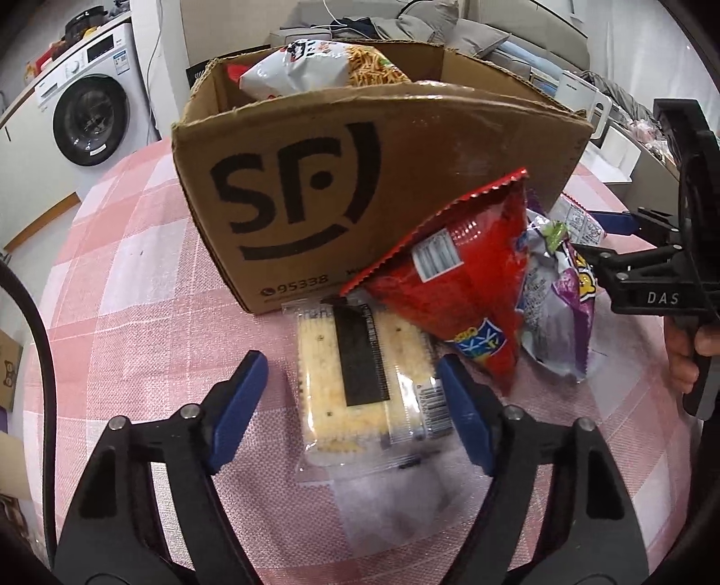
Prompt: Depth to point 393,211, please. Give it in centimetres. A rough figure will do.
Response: I'd say 10 cm.

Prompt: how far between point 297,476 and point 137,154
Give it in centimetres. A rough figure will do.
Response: Best guess: 42 cm.

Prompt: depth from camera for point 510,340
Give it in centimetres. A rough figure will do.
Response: 9 cm, roughly.

